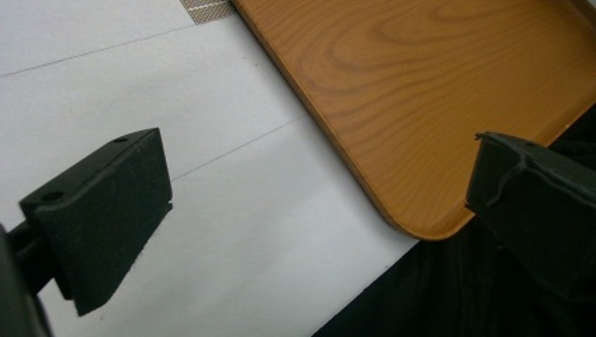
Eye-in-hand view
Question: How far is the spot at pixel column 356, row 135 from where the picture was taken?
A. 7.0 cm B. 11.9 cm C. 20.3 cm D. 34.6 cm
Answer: C

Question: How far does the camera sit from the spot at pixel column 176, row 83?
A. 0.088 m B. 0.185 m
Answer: B

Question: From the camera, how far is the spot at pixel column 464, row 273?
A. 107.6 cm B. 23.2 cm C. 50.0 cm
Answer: B

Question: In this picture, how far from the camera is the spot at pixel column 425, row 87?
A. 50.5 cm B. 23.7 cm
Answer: B

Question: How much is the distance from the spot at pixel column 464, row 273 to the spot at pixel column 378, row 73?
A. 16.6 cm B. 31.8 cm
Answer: A

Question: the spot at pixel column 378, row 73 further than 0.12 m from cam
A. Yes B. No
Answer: A

